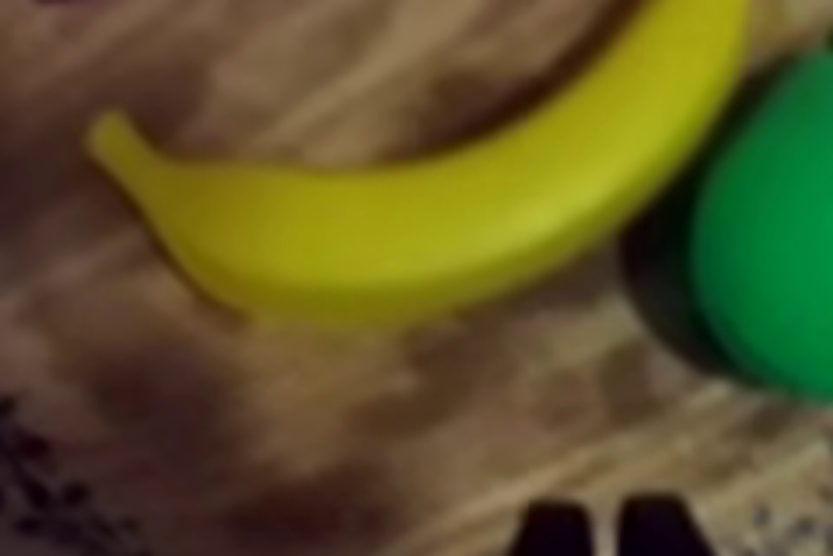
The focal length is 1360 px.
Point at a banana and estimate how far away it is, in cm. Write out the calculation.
Position in the image: (376, 246)
Opposite edges: (167, 248), (741, 67)
Size in pixels = √((741 − 167)² + (248 − 67)²) = 602 px
Actual size ≈ 13.4 cm
Depth = focal length × actual size ÷ size in pixels = 1360 × 13.4 ÷ 602 = 30.3 cm
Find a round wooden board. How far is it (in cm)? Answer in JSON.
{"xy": [222, 491], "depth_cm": 30.3}
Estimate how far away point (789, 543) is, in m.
0.333
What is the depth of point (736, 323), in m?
0.290
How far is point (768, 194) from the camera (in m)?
0.285
